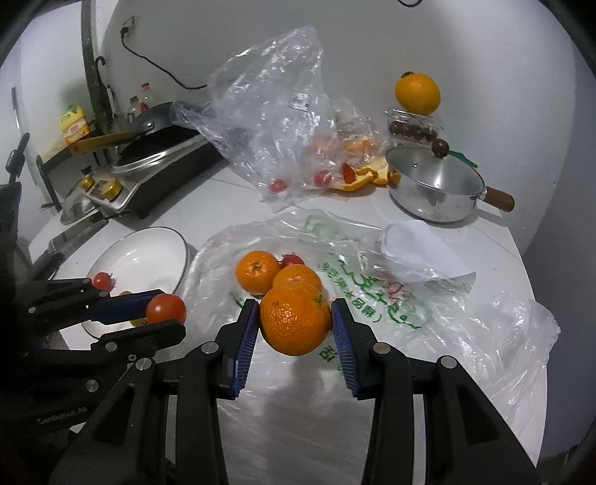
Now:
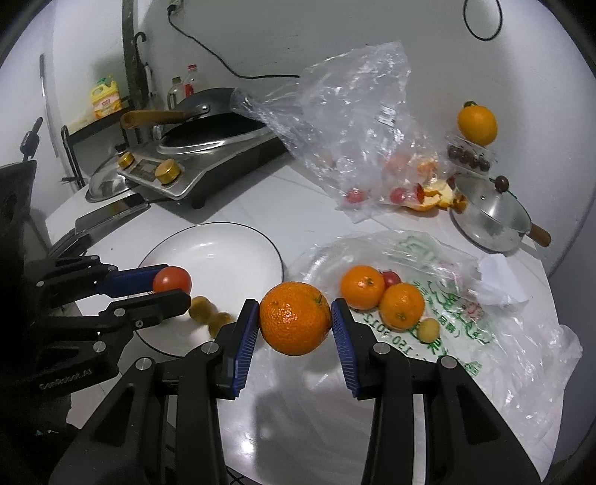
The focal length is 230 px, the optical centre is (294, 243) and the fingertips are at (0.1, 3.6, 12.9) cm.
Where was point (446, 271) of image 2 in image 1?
[348, 247]
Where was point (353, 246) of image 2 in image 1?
[245, 233]
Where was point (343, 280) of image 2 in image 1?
[237, 267]
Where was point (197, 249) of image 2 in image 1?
[129, 255]
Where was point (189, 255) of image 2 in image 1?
[123, 261]
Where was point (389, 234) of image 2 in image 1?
[285, 216]
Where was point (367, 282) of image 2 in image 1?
[254, 266]
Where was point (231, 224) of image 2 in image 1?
[156, 228]
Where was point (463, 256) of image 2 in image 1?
[368, 229]
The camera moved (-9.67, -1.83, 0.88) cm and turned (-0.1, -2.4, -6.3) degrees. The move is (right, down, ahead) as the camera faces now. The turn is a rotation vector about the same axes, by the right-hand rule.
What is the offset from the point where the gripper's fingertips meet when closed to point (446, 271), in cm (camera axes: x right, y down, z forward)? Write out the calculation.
Same point in image 1: (348, 247)
Lens distortion: too large to triangulate
Estimated depth: about 19.2 cm
Right of the camera: about 15.2 cm
Down from the camera: about 2.8 cm
Offset = (right, down, depth) - fingertips = (15.2, 2.8, 19.2) - (0.1, 3.6, 12.9) = (15.1, -0.8, 6.3) cm
Between the fingers? no
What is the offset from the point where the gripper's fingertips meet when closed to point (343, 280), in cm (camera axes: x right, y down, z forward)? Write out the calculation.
Same point in image 1: (237, 267)
Lens distortion: small
With the camera's turn undone = (237, 267) rotated by (0.1, 2.4, 6.3) degrees = (245, 261)
Disparity in x = 245 - 343 = -98 px
Pixels from centre = 245 - 294 = -49 px
Depth = (focal length * move right - pixels from centre * move ahead) / disparity = (230 * (-9.67) - (-49) * 0.88) / (-98) = (-2224.1 - (-43.12)) / (-98) = -2180.98 / (-98) = 22.3 cm
Right of the camera = (x - centre x) * depth / focal length = (343 - 294) * 22.3 / 230 = 4.8 cm
Down from the camera = (y - centre y) * depth / focal length = (280 - 243) * 22.3 / 230 = 3.6 cm
Offset = (right, down, depth) - fingertips = (4.8, 3.6, 22.3) - (0.1, 3.6, 12.9) = (4.7, 0.0, 9.4) cm
Between the fingers? no
